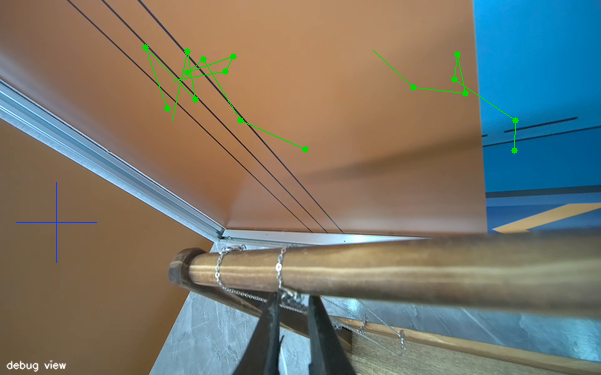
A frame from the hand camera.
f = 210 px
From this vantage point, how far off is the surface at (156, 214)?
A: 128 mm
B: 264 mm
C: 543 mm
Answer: C
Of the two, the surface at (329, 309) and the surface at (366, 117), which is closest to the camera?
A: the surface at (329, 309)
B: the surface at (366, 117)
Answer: B
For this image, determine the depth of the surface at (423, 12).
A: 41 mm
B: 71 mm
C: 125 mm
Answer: C
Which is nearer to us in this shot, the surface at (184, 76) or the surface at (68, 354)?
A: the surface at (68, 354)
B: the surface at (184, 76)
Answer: B
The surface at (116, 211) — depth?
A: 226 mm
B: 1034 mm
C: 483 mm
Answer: C
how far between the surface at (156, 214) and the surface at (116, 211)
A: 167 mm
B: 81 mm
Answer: B
